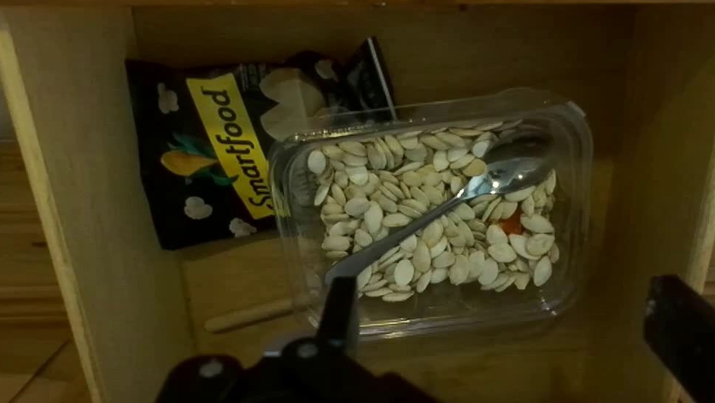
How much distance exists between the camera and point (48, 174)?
0.895ft

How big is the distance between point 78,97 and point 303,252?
15.2 cm

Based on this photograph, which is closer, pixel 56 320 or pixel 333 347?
pixel 333 347

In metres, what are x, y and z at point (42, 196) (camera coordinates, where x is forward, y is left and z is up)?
(0.275, 0.151, 0.002)

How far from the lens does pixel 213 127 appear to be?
332 millimetres

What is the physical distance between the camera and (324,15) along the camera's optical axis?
33.1cm

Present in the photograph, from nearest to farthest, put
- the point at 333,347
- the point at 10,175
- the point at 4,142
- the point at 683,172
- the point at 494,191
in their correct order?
the point at 333,347, the point at 683,172, the point at 494,191, the point at 10,175, the point at 4,142

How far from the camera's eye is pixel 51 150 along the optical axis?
273 mm

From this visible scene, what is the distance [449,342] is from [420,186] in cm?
16.3

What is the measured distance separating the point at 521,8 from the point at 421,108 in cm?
8.6

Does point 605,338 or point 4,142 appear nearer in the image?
point 605,338

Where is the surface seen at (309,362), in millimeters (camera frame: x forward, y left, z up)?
(111, 10, -33)

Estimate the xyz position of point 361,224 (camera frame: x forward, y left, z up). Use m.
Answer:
(0.342, -0.003, -0.015)

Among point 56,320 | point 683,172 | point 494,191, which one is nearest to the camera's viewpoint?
point 683,172

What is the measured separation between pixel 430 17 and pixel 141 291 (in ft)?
0.823

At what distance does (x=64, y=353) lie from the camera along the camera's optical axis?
412 millimetres

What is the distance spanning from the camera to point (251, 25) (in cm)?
33.4

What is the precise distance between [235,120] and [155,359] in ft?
0.567

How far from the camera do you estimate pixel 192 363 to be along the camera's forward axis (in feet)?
0.358

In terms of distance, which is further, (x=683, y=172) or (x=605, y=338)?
(x=605, y=338)

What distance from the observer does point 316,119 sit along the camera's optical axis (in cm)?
33.8

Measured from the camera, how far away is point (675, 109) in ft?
0.915

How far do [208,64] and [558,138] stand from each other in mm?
216
